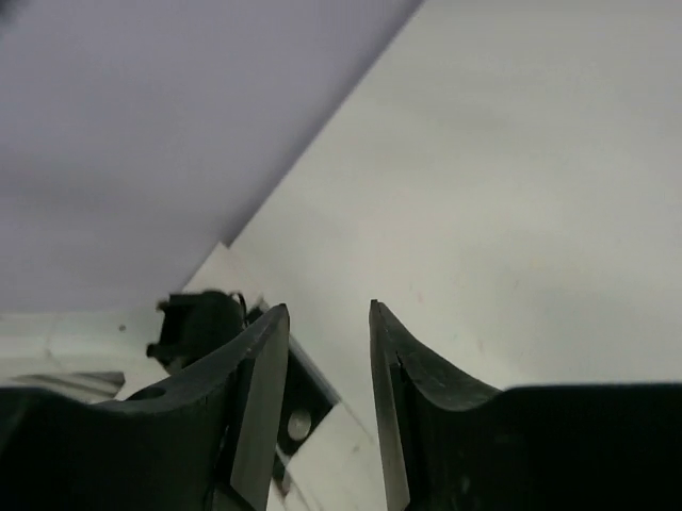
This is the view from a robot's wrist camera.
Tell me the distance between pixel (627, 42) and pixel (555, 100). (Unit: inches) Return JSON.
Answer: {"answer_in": 3.4}
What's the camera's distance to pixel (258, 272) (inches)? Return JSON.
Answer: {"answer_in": 24.1}
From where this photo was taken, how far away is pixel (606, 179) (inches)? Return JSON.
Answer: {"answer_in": 14.4}
